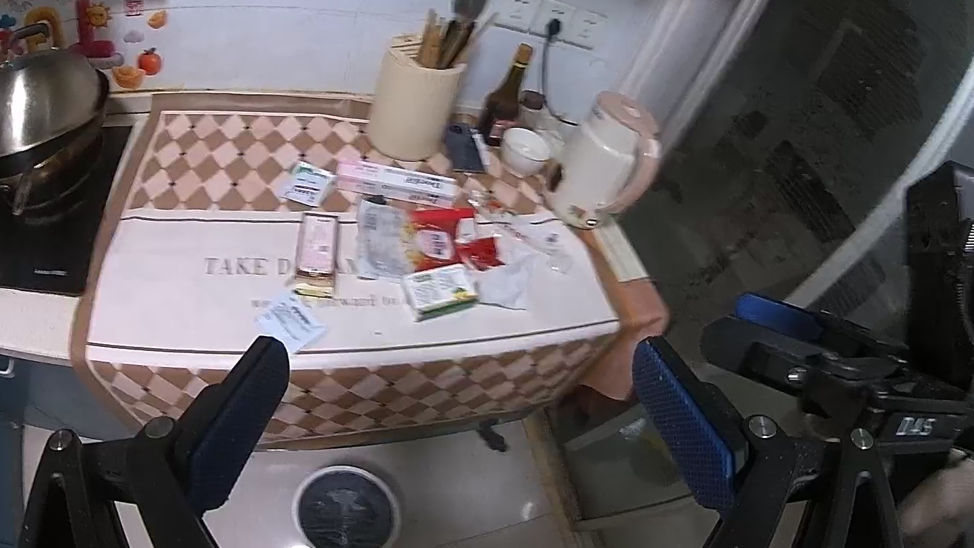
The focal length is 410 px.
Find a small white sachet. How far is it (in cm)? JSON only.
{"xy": [290, 320], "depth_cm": 50.3}
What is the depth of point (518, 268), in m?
0.658
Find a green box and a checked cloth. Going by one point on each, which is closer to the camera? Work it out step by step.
Green box: at (440, 292), depth ≈ 58.6 cm
Checked cloth: at (201, 144), depth ≈ 66.1 cm
Depths: 58.6 < 66.1
Closer to the camera: green box
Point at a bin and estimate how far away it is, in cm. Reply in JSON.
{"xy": [347, 511], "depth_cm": 87.4}
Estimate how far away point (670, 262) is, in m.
0.910
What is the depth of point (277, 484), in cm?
90.4
